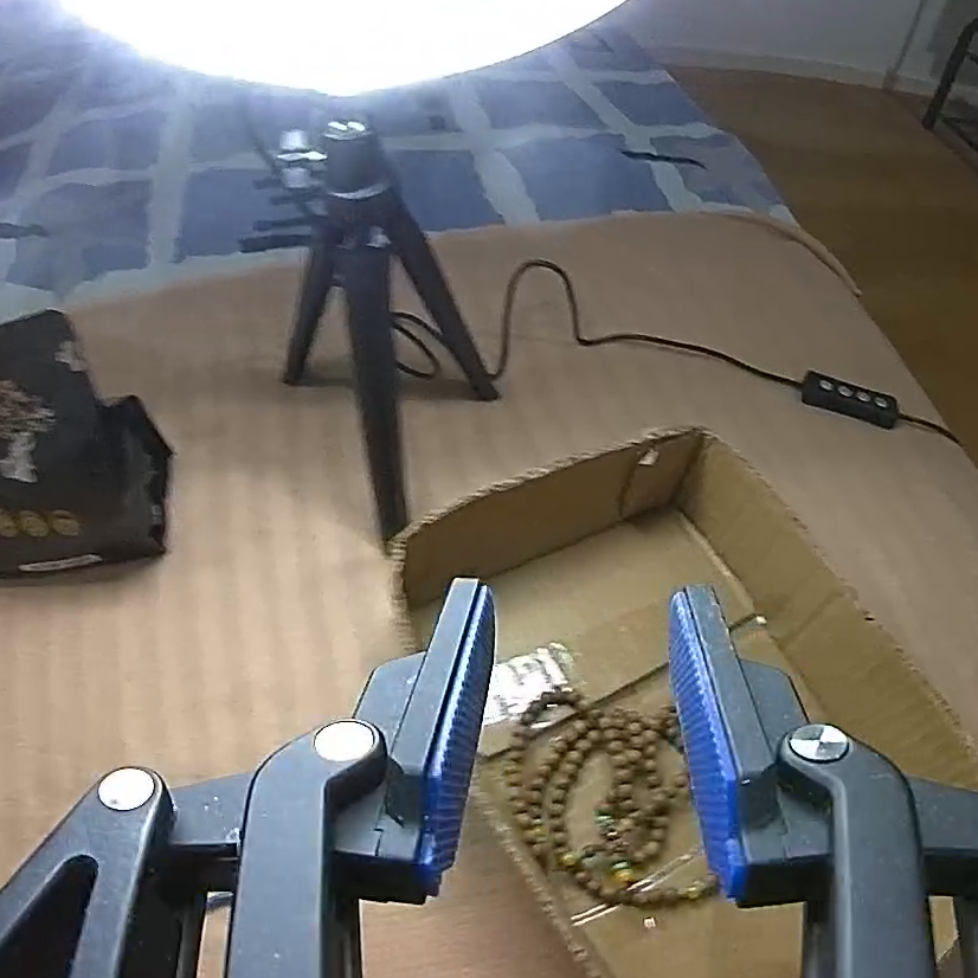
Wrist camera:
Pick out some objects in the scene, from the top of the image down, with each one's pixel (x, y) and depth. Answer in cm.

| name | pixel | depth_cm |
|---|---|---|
| black tripod | [362, 222] | 27.4 |
| black inline cable controller | [818, 390] | 45.9 |
| brown wooden bead necklace | [557, 734] | 29.7 |

